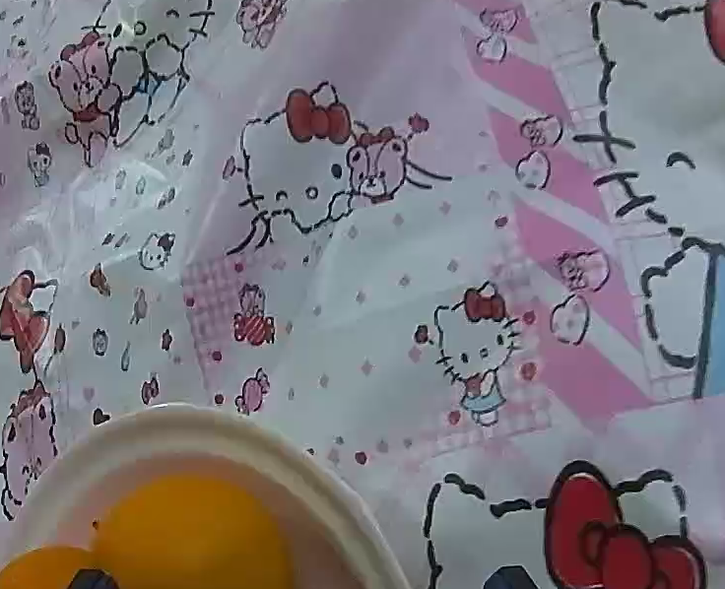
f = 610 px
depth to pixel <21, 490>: 22.3 cm
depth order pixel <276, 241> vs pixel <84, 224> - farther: pixel <84, 224>
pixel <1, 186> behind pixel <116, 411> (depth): 8.3 cm
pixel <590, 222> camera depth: 16.1 cm
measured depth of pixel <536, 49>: 19.3 cm
